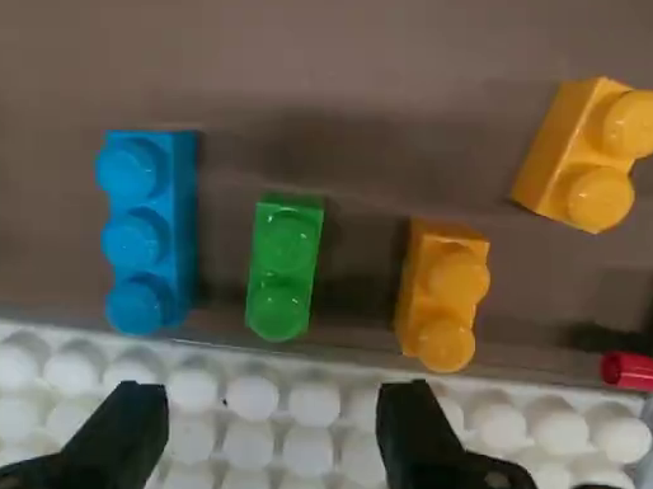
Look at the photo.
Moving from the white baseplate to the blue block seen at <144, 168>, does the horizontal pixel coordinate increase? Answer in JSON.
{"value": "no"}
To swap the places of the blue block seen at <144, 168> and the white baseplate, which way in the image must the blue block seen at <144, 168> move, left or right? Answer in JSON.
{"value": "right"}
